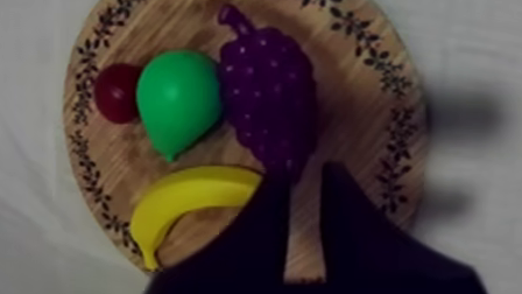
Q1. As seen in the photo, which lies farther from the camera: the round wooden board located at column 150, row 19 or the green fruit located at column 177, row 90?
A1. The round wooden board

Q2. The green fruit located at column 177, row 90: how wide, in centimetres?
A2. 6.0 centimetres

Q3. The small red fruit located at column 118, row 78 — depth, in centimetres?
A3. 34.0 centimetres

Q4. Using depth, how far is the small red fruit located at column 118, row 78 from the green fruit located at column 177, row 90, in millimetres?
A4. 64 millimetres

